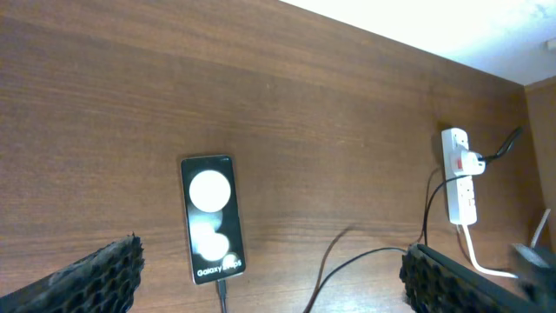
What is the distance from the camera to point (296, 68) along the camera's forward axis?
1.625 feet

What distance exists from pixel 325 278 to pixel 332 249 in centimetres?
4.7

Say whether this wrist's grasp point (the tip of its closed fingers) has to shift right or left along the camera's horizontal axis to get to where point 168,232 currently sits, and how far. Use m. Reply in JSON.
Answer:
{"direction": "left", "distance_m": 0.141}

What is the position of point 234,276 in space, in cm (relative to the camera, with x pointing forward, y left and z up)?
(38.8, 6.1, -16.5)

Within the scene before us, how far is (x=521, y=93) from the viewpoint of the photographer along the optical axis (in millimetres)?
845

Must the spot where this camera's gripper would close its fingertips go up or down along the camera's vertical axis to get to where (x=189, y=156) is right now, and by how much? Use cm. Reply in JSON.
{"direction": "up", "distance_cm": 3.4}

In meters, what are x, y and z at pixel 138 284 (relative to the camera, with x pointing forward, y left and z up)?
(0.092, 0.046, -0.042)

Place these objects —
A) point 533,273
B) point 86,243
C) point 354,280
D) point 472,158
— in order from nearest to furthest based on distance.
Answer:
point 533,273 → point 86,243 → point 354,280 → point 472,158

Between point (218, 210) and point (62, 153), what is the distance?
197 millimetres

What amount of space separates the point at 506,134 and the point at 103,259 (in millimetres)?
969

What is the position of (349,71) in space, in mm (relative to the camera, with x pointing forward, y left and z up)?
(548, -139, 166)

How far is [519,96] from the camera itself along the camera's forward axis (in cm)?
83.4

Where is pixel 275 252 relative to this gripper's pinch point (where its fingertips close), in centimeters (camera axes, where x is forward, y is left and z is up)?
(32.5, 0.3, -10.8)

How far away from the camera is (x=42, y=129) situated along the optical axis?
32.3 centimetres

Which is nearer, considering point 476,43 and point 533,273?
point 533,273

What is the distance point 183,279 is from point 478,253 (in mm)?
631

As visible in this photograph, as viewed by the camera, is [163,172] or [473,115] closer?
[163,172]

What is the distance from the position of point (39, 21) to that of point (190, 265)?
35.5cm

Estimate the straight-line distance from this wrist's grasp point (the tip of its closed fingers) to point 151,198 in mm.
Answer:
311

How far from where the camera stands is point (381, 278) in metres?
0.50

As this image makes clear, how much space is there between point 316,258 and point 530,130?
822 millimetres

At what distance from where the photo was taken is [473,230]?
633mm

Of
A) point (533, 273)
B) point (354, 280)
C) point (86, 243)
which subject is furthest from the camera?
point (354, 280)

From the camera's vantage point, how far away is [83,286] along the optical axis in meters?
0.07

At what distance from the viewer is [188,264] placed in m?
0.36

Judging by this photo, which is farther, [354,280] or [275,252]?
[354,280]

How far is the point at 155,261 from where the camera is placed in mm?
350
